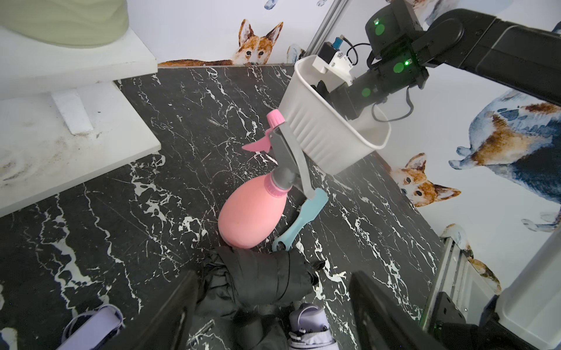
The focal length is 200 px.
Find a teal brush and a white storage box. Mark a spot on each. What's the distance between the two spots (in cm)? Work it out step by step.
Teal brush: pixel (314, 204), depth ≈ 39.1 cm
White storage box: pixel (336, 141), depth ≈ 40.2 cm
Difference in the image plane ≈ 12.9 cm
Depth difference = 40.2 - 39.1 = 1.1 cm
Total distance = √(difference in the image plane² + depth difference²) = √(12.9² + 1.1²) = 12.9 cm
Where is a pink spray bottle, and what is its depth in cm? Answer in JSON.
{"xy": [252, 210], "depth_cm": 23.9}
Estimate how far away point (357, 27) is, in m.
0.605
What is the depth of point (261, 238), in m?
0.276
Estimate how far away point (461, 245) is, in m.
0.578
